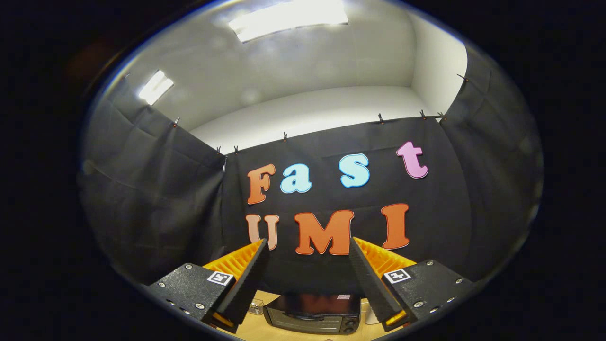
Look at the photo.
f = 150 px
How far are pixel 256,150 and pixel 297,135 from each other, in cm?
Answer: 36.7 centimeters.
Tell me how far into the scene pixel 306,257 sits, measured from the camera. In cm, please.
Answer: 76.0 centimeters.
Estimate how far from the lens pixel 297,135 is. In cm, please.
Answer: 113.9 centimeters.
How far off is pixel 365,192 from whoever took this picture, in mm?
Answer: 809 millimeters.
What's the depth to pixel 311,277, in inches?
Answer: 27.6 inches.
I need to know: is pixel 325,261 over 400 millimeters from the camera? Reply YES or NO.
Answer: YES.
